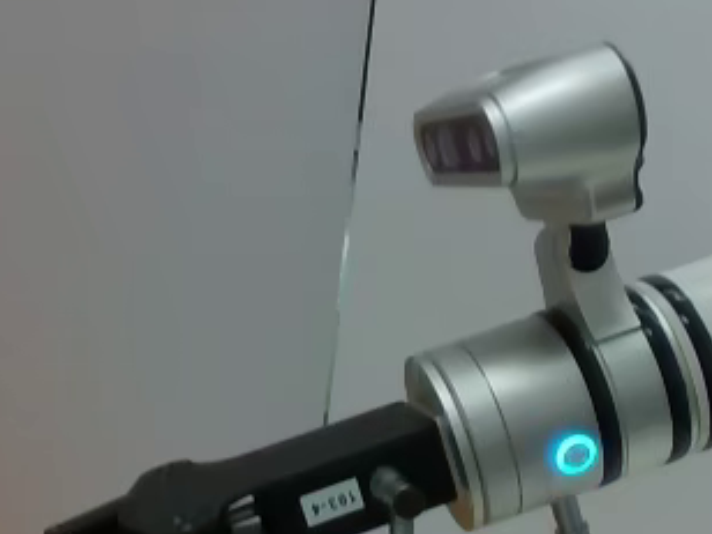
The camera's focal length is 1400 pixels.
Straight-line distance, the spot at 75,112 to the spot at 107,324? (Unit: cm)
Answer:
about 10.9 cm
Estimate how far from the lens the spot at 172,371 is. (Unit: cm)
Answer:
about 77.0 cm
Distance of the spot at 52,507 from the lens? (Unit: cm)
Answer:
about 68.1 cm
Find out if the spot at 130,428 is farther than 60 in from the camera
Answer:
no
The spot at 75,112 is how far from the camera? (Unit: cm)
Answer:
about 68.1 cm
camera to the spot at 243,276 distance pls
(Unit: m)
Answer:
about 0.834 m
